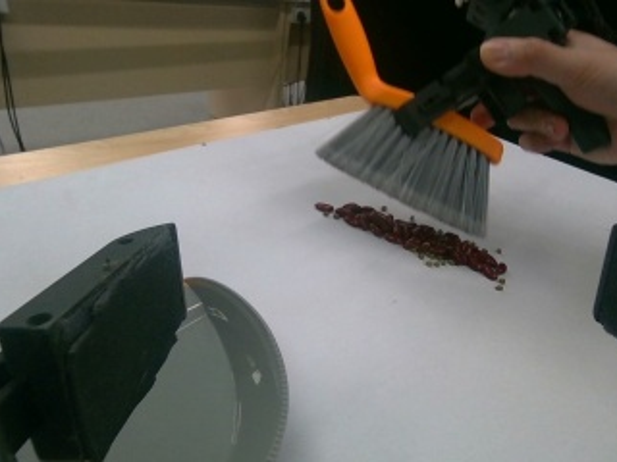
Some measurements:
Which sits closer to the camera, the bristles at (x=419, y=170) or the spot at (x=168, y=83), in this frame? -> the bristles at (x=419, y=170)
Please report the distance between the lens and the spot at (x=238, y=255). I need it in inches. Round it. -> 12 in
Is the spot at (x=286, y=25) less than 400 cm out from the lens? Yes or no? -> yes
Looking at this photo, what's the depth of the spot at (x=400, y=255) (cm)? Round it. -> 33 cm
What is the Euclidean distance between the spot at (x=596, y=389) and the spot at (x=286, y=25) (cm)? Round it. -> 184 cm
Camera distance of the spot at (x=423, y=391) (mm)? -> 226 mm
